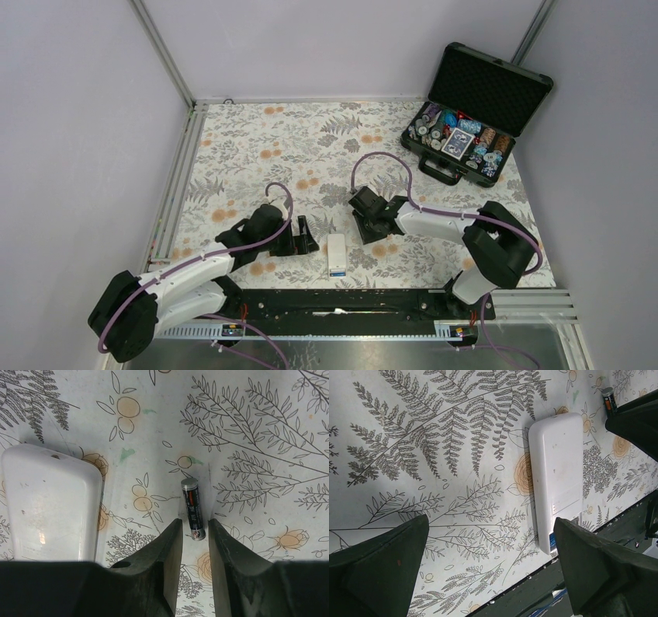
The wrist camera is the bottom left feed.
[request] which way to nudge the arm for the remote at (x=54, y=504), left or right
A: left
B: right
[reply] A
